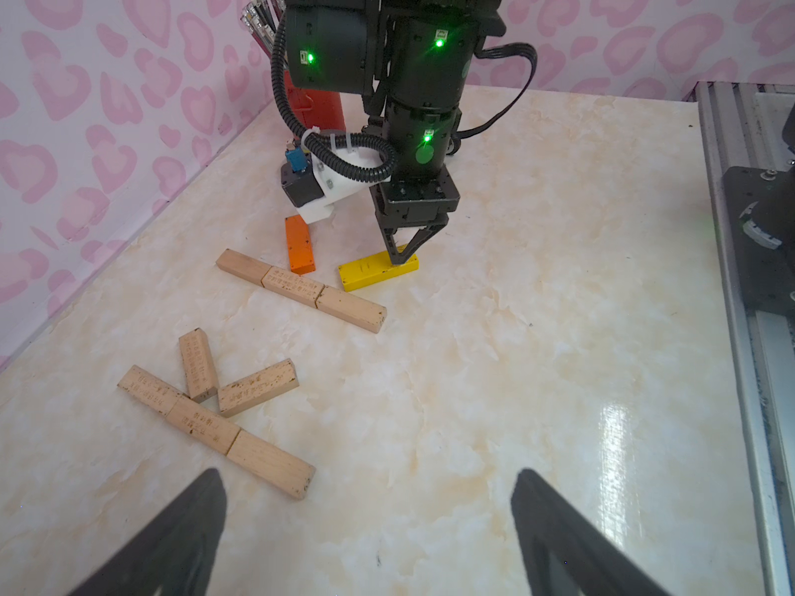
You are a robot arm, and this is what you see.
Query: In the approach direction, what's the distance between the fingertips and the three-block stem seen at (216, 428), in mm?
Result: About 159 millimetres along the axis.
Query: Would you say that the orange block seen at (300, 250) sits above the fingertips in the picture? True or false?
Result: True.
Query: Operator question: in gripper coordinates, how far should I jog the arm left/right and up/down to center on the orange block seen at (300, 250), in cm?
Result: It's 8.4 centimetres left and 5.2 centimetres down in the gripper's frame.
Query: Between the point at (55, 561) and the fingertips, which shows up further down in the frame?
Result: The point at (55, 561) is further down in the frame.
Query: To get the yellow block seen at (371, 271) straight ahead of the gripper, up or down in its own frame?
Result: In the end effector's frame, the vertical direction toward the yellow block seen at (371, 271) is down.
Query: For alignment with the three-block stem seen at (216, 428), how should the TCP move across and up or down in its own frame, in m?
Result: You'd move 0.139 metres left and 0.151 metres down.
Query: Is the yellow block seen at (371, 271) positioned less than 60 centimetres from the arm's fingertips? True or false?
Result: true
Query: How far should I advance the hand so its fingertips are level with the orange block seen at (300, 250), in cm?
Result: Something like 33.1 centimetres.
